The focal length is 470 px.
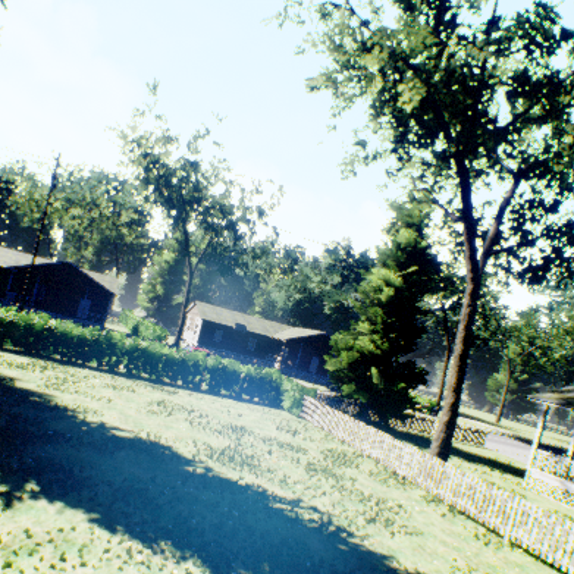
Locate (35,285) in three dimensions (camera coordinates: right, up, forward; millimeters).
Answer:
(-25985, 2, 46106)

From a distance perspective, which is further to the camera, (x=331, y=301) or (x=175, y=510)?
(x=331, y=301)

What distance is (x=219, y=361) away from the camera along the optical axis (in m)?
28.1

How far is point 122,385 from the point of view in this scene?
22198 millimetres

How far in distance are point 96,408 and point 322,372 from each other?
5427cm

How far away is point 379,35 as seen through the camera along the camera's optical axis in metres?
18.4

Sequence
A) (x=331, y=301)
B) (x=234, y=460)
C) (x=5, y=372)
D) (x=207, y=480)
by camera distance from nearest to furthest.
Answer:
(x=207, y=480)
(x=234, y=460)
(x=5, y=372)
(x=331, y=301)

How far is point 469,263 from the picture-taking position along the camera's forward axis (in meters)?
20.2

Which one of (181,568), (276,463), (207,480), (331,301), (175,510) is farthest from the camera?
(331,301)

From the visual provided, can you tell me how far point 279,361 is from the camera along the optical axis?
6044 cm

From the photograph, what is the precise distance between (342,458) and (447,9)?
17024mm

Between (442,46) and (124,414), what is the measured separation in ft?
56.1

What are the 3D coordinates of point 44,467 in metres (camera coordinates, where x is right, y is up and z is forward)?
(-5.44, -4.07, 9.60)

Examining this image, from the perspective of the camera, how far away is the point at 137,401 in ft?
63.5

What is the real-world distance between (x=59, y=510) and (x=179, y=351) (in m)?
19.6

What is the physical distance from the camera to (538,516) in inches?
523

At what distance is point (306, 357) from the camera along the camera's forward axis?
67.4 meters

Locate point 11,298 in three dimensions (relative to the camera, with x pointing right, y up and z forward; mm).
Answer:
(-28239, -1321, 45182)

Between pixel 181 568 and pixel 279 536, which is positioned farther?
pixel 279 536

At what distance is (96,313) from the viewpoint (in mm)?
52988

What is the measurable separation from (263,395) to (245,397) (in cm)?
116

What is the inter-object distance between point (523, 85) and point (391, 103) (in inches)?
231
